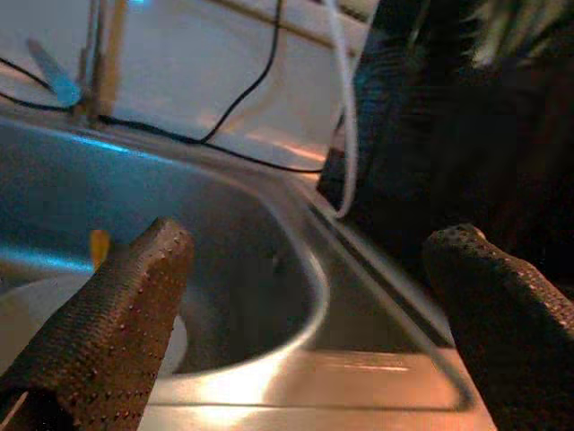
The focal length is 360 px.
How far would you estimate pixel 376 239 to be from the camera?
1.134ft

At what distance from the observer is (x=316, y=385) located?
0.147 m

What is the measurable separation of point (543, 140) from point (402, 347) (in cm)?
15.4

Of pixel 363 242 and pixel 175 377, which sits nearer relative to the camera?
pixel 175 377

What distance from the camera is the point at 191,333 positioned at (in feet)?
1.263

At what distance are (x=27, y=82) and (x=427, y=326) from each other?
521 millimetres

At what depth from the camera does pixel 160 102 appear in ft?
1.650

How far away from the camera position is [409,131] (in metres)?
0.329

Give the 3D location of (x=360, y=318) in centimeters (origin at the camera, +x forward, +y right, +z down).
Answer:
(21.9, 4.4, 6.2)

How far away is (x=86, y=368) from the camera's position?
0.054 m

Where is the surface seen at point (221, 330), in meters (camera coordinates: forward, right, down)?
(0.377, -0.069, 0.120)

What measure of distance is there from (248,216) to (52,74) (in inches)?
11.78

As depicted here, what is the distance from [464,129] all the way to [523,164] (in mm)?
58

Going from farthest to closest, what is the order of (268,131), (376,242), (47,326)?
1. (268,131)
2. (376,242)
3. (47,326)

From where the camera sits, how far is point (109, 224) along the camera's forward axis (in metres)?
0.433

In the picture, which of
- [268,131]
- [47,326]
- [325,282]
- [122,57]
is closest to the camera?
[47,326]

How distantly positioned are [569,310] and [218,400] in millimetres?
105

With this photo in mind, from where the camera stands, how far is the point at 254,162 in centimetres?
55.3

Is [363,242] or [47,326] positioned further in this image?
[363,242]

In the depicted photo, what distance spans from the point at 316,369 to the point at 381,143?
0.859ft

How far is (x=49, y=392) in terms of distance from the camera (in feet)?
0.160

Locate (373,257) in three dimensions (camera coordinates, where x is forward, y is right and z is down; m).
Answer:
(0.331, 0.079, 0.038)

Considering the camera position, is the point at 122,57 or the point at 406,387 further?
the point at 122,57
